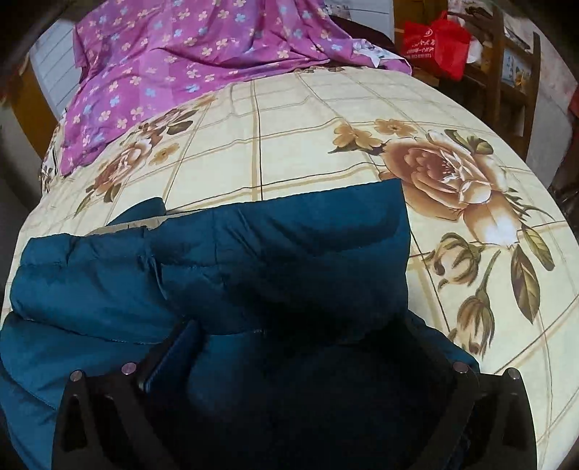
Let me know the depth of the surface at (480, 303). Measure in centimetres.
11.1 centimetres or so.
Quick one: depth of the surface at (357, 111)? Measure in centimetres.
Maybe 25.7 centimetres.
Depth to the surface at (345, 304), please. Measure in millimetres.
I'd say 103 millimetres.
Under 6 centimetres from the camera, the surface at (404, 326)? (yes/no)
no
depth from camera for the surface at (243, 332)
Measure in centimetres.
It's roughly 11.9 centimetres from the lens.
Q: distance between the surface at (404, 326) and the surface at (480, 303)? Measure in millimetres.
81 millimetres
